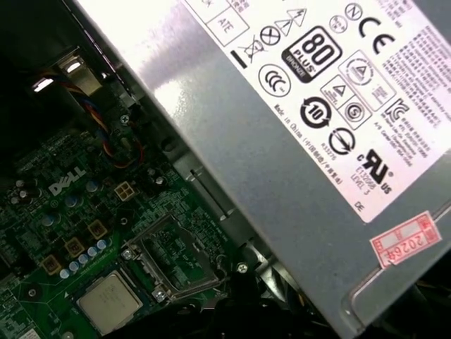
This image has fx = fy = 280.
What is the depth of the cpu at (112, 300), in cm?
18.3
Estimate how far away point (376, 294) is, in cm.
5.7
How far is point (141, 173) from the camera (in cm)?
19.4
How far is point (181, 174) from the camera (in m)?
0.200
